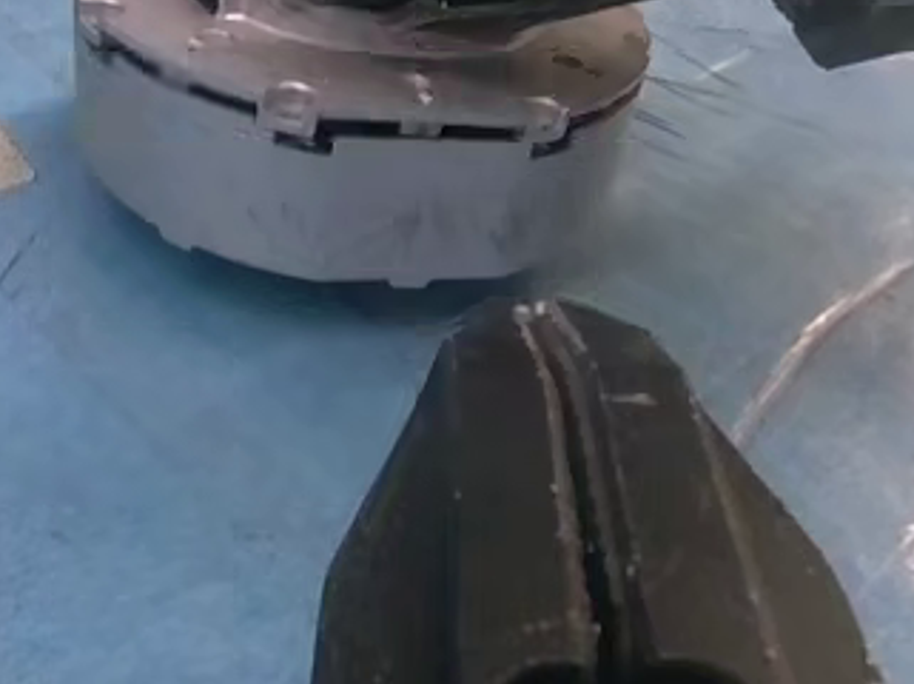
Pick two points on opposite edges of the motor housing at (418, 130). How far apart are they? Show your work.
Real size ≈ 7.9 cm
Edge pixels: (74, 31), (608, 185)
Apparent size = √((608 - 74)² + (185 - 31)²) = 556 px
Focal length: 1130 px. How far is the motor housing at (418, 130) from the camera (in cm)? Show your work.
Distance from the camera = focal length × real size / apparent size = 1130 × 7.9 / 556 = 16.1 cm
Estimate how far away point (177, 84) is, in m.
0.146
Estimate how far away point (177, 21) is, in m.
0.153
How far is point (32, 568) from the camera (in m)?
0.125
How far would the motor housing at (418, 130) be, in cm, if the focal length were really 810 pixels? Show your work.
Distance from the camera = focal length × real size / apparent size = 810 × 7.9 / 556 = 11.5 cm
